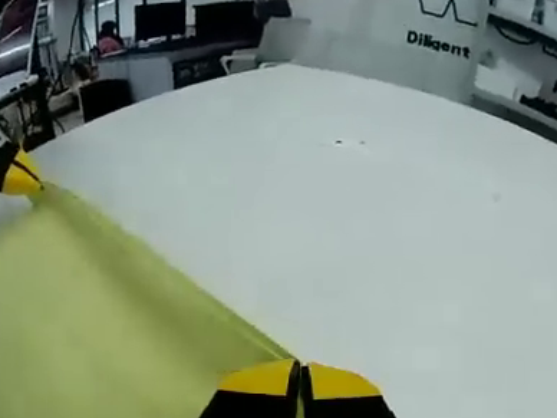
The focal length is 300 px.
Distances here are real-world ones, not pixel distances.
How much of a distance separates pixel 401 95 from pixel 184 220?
0.703 m

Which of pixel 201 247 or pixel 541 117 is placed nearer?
pixel 201 247

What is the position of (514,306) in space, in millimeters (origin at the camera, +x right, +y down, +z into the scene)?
(187, 76, 178)

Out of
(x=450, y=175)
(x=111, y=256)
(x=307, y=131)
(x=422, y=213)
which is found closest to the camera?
(x=111, y=256)

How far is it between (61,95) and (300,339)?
4571 mm

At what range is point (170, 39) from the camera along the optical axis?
8.040 feet

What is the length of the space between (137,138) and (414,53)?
234.1cm

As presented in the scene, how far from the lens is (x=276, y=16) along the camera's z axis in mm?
2133

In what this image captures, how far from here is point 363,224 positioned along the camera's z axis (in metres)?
0.262

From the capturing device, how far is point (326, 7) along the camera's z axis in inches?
80.81

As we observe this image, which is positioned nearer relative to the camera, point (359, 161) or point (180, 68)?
point (359, 161)

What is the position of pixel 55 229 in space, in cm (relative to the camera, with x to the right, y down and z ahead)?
(-21.8, 1.6, 23.6)

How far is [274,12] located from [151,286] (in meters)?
2.570

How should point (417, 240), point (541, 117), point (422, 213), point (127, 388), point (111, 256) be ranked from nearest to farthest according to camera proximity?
point (127, 388)
point (111, 256)
point (417, 240)
point (422, 213)
point (541, 117)

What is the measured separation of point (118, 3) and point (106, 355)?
6.043 m

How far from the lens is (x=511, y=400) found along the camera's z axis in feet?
0.383

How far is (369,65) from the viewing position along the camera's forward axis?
224.3 centimetres

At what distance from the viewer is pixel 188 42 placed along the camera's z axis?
2.199 meters

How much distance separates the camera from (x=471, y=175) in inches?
14.05

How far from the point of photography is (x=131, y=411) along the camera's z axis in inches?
4.66

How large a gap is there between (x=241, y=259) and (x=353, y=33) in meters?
2.460

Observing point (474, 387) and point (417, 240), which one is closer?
point (474, 387)

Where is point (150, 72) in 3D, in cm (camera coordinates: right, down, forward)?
(-96.3, -102.1, 195.3)
